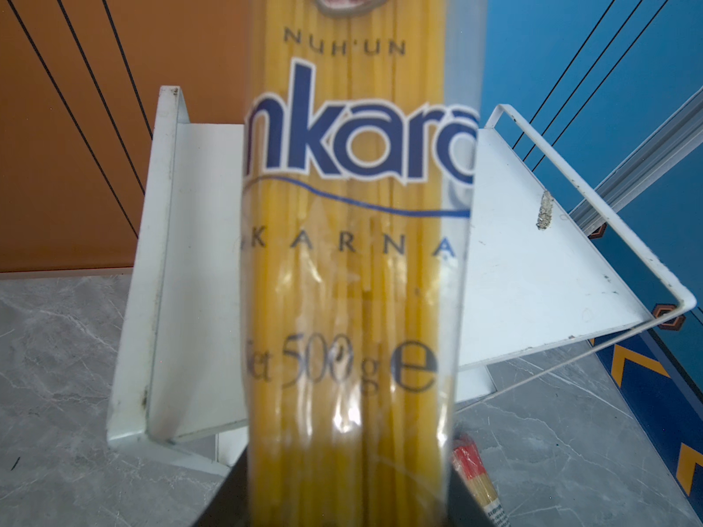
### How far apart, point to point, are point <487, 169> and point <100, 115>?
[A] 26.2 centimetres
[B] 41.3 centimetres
B

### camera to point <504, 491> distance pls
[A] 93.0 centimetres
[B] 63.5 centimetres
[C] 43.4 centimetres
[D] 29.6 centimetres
C

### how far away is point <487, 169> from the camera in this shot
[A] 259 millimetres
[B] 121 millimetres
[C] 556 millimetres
A

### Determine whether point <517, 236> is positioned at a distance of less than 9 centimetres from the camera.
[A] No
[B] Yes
A

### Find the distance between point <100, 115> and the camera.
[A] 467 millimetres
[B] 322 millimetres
B

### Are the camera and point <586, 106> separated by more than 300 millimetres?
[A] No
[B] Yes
B

